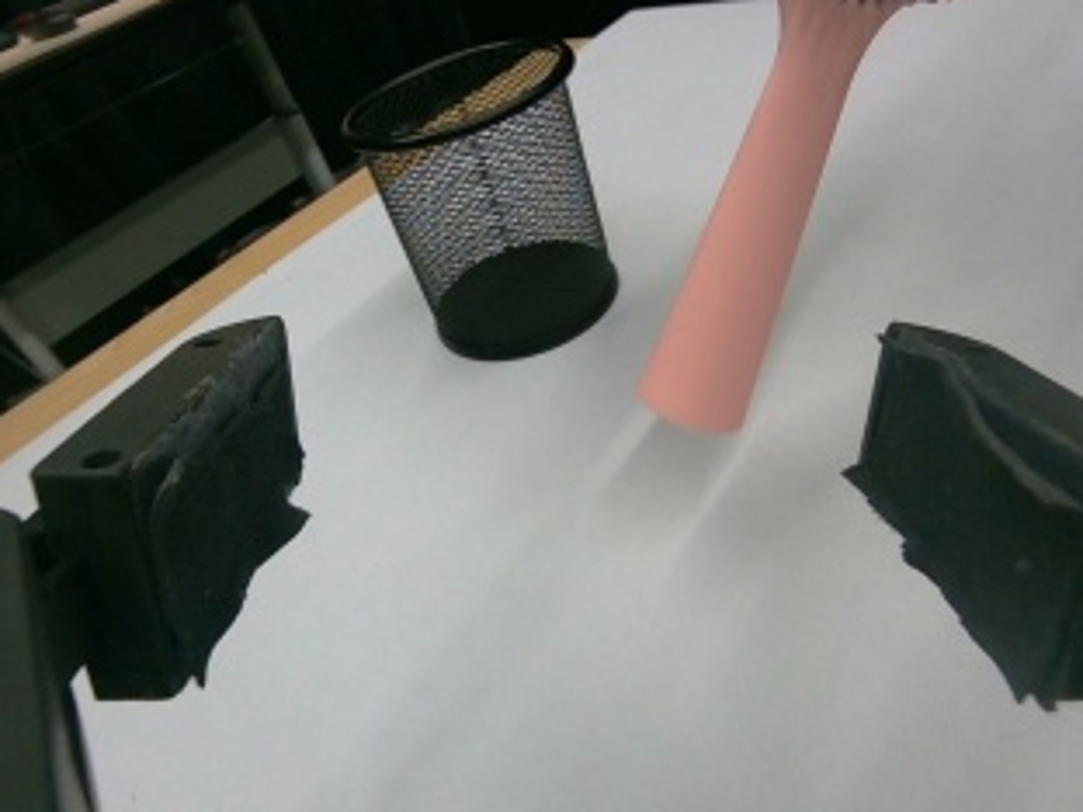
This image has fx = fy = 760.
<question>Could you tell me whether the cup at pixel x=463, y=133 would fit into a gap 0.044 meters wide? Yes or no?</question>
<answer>No</answer>
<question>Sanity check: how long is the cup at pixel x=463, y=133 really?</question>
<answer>0.123 meters</answer>
